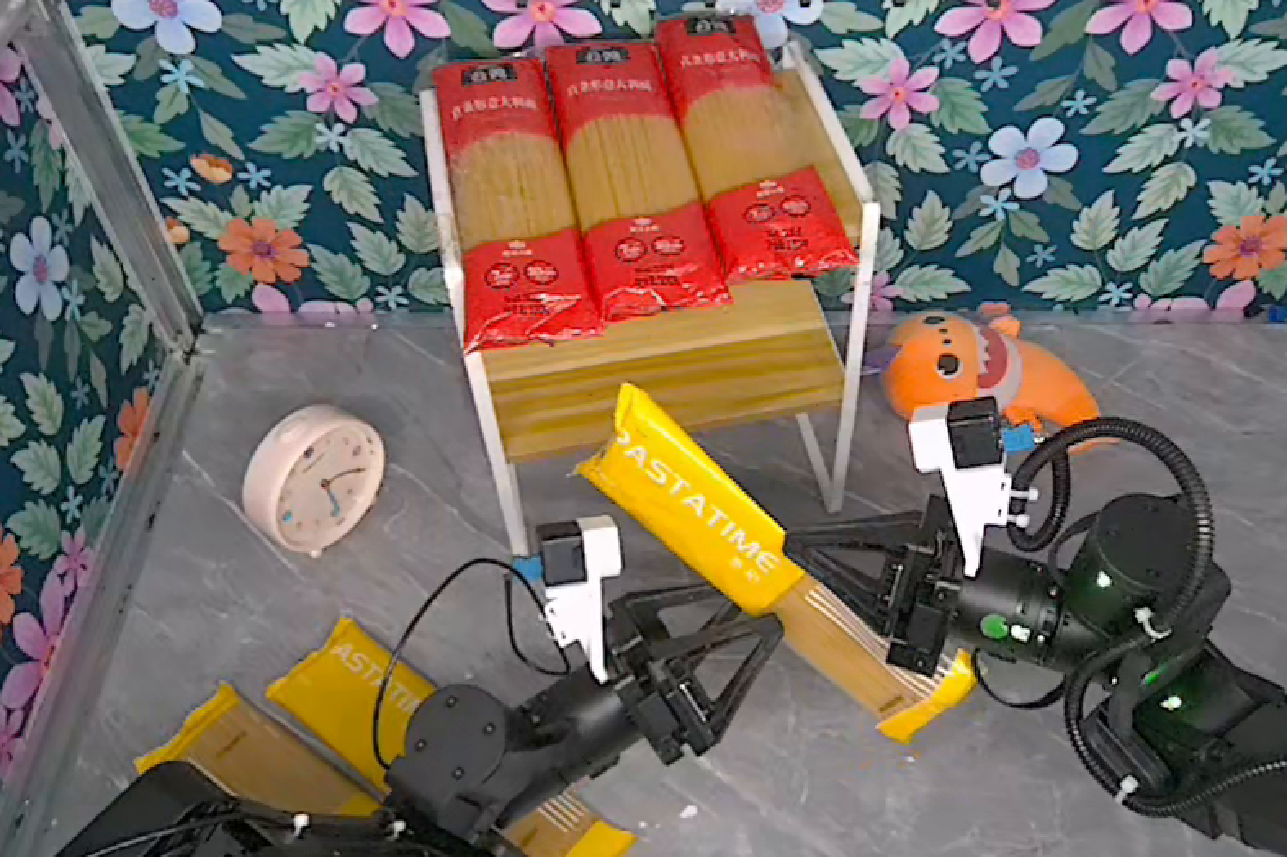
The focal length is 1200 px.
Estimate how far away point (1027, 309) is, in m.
1.265
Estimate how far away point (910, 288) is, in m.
1.244
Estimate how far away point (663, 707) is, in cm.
68.0
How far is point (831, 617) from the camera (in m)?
0.724
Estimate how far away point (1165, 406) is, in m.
1.161
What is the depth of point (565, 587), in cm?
69.4
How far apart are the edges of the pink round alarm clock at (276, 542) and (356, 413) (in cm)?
12.8
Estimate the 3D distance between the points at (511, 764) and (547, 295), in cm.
28.7
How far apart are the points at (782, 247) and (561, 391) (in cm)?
26.3
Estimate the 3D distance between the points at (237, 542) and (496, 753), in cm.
54.3
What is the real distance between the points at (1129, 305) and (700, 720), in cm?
78.7
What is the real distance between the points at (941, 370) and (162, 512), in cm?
72.5
